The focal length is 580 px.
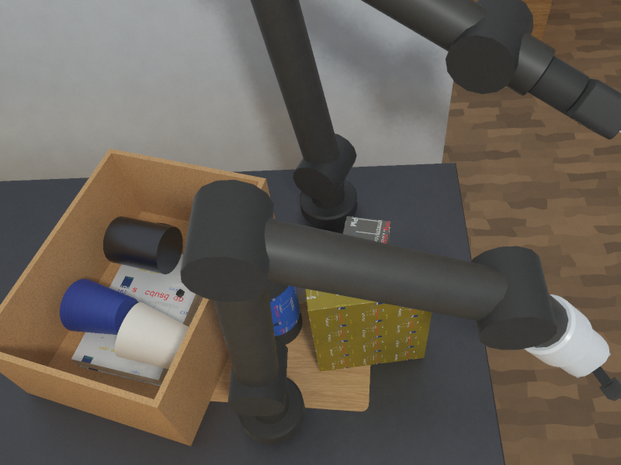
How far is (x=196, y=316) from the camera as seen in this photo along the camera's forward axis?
0.816 meters

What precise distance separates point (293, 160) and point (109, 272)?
21.72 inches

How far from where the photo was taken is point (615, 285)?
1814 millimetres

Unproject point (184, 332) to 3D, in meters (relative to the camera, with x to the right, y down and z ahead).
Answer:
(-0.193, 0.154, 0.889)

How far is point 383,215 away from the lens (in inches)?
43.48

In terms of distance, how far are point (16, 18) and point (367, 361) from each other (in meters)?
0.935

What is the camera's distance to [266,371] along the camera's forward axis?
70.7 cm

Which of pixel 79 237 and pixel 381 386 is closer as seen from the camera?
pixel 381 386

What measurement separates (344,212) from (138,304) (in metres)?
0.400

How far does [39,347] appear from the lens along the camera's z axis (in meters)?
0.945

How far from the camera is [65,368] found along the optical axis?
38.22 inches

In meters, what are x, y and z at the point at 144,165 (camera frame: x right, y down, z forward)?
(-0.292, -0.118, 1.023)

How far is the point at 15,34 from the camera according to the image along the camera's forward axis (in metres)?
1.162

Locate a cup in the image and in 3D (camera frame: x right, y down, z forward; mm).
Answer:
(94,308), at (-346, 121, 927)

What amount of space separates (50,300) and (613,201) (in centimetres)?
182.1

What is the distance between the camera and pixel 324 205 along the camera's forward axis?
107.3 cm

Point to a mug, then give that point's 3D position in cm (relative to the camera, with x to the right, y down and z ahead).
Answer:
(143, 244), at (-28.0, 2.0, 97.1)

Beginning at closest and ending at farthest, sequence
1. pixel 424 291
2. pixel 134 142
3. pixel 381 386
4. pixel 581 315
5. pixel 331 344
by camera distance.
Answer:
pixel 424 291, pixel 581 315, pixel 331 344, pixel 381 386, pixel 134 142

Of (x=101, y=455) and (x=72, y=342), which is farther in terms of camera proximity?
(x=72, y=342)
